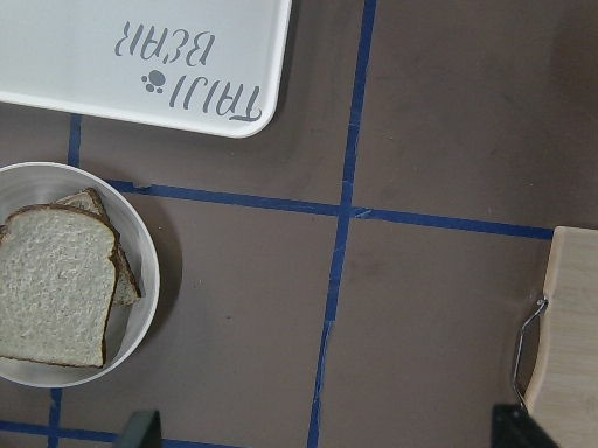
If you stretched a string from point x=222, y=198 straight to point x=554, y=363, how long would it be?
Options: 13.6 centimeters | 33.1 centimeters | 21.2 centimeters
33.1 centimeters

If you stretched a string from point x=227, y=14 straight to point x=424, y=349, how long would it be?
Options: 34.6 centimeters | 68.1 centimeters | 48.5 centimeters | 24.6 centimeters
34.6 centimeters

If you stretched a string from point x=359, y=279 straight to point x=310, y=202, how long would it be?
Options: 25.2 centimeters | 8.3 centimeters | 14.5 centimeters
8.3 centimeters

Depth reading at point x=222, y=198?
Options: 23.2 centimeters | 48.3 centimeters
48.3 centimeters

